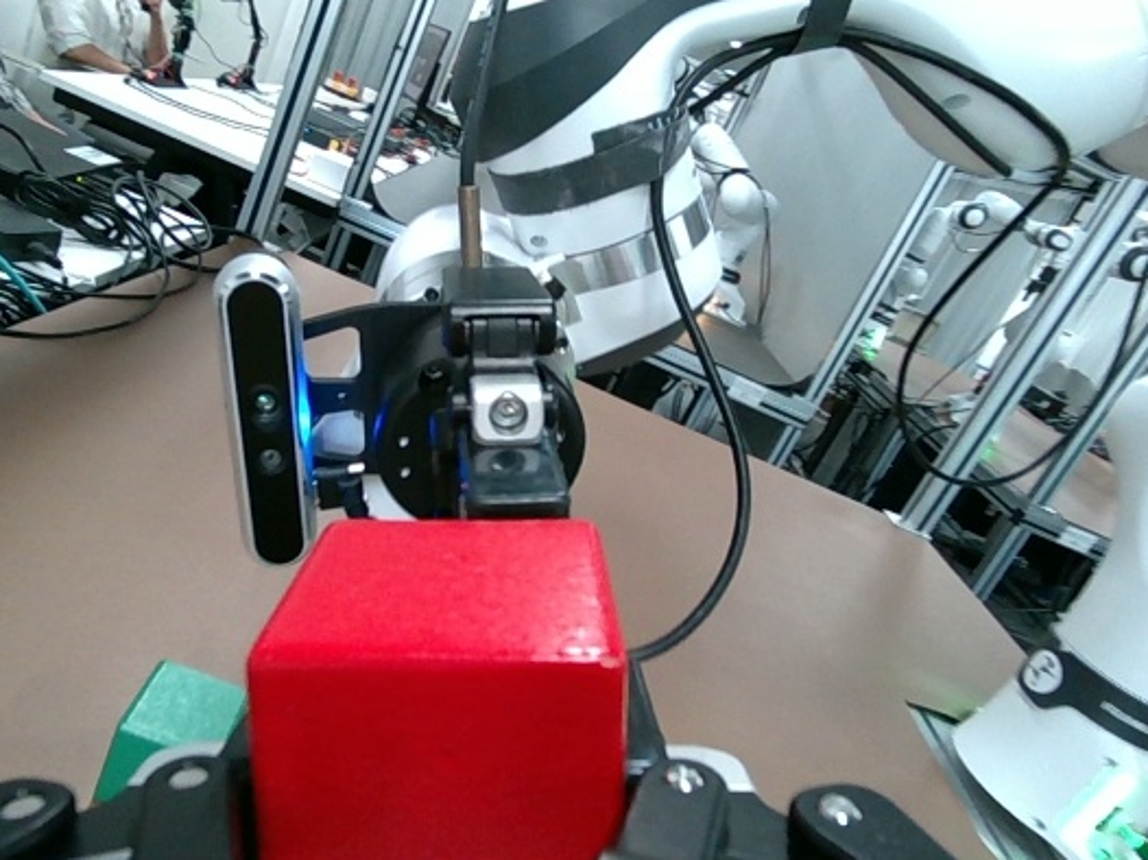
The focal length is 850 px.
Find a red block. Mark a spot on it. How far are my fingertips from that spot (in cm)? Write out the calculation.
Where the fingertips would meet: at (457, 702), depth ≈ 16.4 cm
Red block: at (439, 662), depth ≈ 11.2 cm
Ahead = object depth − fingertip depth = 11.2 − 16.4 = -5.2 cm
Right of the fingertips ≈ 0.1 cm
Down from the fingertips ≈ -2.5 cm
Straight-line distance = √(ahead² + right² + down²) = √((-5.2)² + 0.1² + (-2.5)²) = 5.8 cm
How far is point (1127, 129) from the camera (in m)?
0.452
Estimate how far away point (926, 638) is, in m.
1.008
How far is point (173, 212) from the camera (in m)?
1.296
